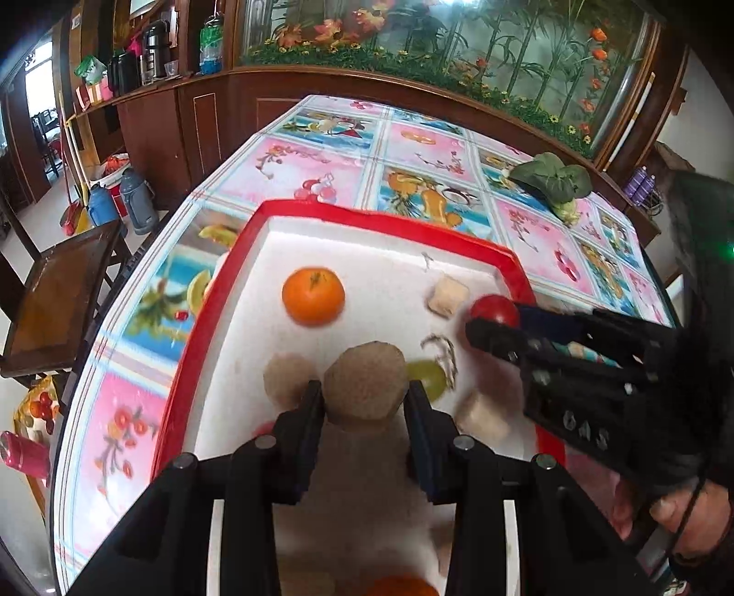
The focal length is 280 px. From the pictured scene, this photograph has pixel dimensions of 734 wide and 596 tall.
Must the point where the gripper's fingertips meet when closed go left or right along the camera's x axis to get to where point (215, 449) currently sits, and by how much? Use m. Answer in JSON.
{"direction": "left", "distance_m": 0.073}

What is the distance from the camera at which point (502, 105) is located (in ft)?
2.721

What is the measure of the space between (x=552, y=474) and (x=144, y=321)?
0.207 metres

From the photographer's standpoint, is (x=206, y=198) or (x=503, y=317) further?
(x=206, y=198)

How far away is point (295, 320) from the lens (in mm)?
162

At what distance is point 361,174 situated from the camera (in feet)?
0.879

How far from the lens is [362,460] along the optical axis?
12.6cm

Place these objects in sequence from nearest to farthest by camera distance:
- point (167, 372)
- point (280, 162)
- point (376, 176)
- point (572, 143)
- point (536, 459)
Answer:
1. point (536, 459)
2. point (167, 372)
3. point (280, 162)
4. point (376, 176)
5. point (572, 143)

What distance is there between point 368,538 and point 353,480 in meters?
0.032

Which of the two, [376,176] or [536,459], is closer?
[536,459]

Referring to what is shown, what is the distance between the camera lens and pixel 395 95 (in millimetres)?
850

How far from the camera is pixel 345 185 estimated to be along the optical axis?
0.252m

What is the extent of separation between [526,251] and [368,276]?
0.182 m

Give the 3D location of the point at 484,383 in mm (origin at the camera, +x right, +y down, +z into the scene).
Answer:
(76, 42, 161)

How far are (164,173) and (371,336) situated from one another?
146.9 centimetres

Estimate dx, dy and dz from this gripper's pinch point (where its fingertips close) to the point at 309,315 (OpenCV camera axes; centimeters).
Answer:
(-2.8, -3.5, 1.6)

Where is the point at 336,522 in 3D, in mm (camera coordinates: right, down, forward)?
(-13, 98, 107)

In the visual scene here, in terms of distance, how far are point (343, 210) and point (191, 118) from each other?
1.246 m

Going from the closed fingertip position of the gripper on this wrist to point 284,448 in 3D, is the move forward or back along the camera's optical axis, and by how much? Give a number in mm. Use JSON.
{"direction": "back", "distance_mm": 57}

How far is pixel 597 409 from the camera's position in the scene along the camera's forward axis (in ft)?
0.213

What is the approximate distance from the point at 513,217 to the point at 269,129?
320 mm

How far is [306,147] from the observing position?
0.917 feet

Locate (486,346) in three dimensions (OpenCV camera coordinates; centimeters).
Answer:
(6.7, 1.7, 14.3)

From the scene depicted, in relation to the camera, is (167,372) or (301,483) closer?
(301,483)

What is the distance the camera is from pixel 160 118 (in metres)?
0.752

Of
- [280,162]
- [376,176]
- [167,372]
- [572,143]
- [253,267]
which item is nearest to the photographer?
[167,372]

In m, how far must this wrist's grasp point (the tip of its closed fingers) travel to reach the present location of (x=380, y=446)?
0.032
